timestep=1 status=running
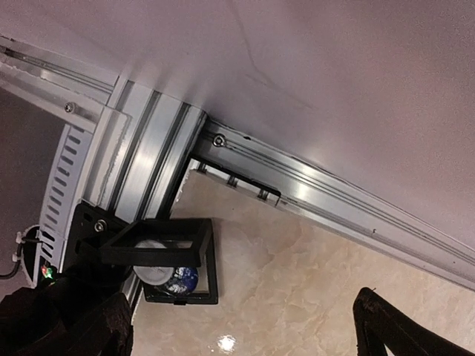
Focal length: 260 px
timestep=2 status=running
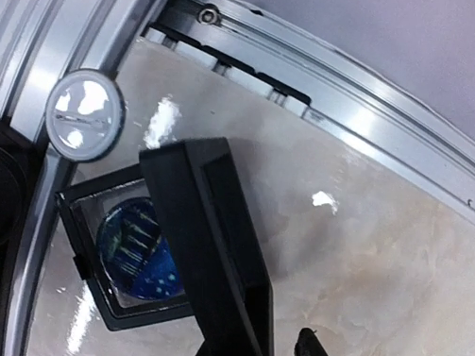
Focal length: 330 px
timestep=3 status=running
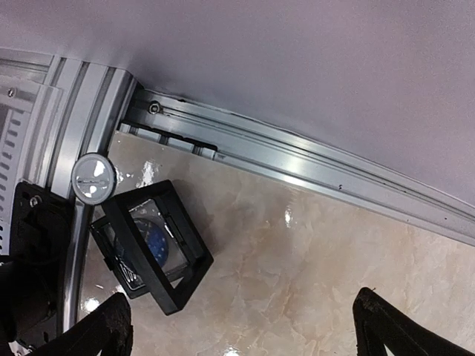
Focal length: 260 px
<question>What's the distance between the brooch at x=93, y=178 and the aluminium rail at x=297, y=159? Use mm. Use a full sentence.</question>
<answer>The actual distance between the brooch at x=93, y=178 and the aluminium rail at x=297, y=159 is close to 182 millimetres.</answer>
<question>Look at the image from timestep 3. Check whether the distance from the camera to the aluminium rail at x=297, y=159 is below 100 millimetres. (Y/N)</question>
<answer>N</answer>
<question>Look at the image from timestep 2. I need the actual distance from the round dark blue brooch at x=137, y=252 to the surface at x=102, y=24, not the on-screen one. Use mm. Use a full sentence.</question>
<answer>Taking depth into account, the round dark blue brooch at x=137, y=252 and the surface at x=102, y=24 are 105 millimetres apart.</answer>
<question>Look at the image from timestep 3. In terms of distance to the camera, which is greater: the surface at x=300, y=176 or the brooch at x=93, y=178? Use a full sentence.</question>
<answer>As for the surface at x=300, y=176 and the brooch at x=93, y=178, the farther away is the surface at x=300, y=176.</answer>
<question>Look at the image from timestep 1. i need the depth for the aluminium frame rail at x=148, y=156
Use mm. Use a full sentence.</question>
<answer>The aluminium frame rail at x=148, y=156 has a depth from the camera of 220 millimetres.</answer>
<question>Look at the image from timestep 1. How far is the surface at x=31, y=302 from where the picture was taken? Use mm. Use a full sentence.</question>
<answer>The camera depth at the surface at x=31, y=302 is 123 millimetres.</answer>
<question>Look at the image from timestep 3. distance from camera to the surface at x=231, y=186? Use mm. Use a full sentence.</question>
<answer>The surface at x=231, y=186 lies at roughly 195 millimetres from the camera.</answer>
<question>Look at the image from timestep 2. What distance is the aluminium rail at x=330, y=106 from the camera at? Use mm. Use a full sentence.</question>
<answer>The distance between the lens and the aluminium rail at x=330, y=106 is 179 millimetres.</answer>
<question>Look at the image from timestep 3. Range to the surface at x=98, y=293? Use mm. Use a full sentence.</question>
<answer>Seen from the camera, the surface at x=98, y=293 lies at a depth of 196 millimetres.</answer>
